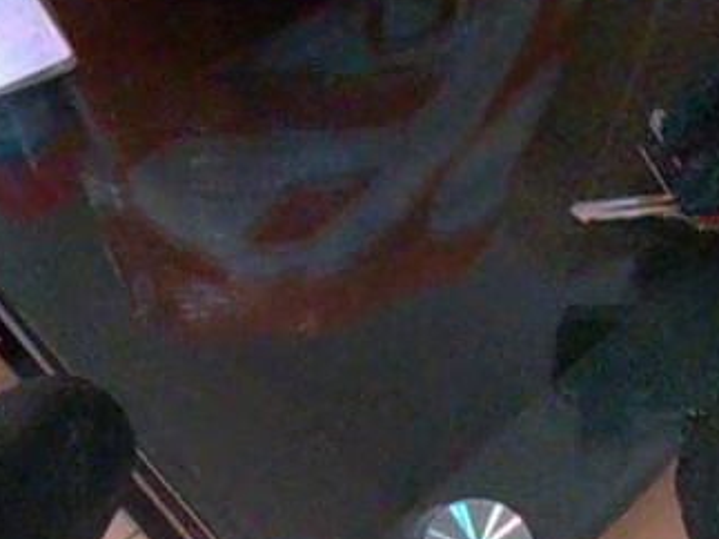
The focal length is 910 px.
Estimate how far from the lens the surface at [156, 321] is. The camera is 10.5 inches from the surface at [156, 321].
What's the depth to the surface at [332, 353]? 10.2 inches, roughly.
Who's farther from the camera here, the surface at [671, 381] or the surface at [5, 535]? The surface at [671, 381] is further.
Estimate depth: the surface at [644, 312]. 10.4 inches.
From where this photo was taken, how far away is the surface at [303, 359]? That's 10.2 inches.
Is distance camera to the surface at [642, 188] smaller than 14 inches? yes
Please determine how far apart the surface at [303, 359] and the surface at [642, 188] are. approx 4.6 inches
